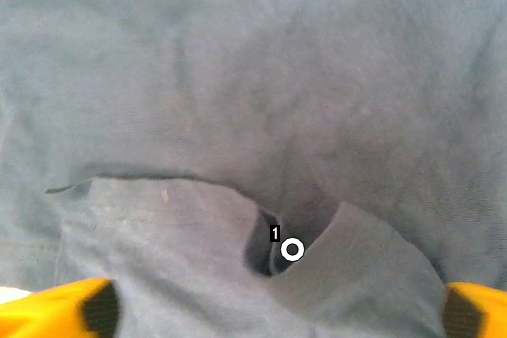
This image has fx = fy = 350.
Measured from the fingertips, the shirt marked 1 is 3.5 centimetres away.
